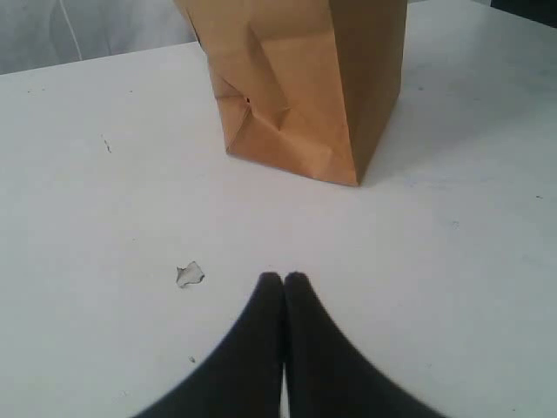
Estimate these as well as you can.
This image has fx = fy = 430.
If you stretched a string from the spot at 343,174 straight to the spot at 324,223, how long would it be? roughly 5.7 centimetres
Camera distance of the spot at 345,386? roughly 6.7 centimetres
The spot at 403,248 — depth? roughly 33.5 centimetres
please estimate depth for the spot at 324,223 roughly 35.7 centimetres
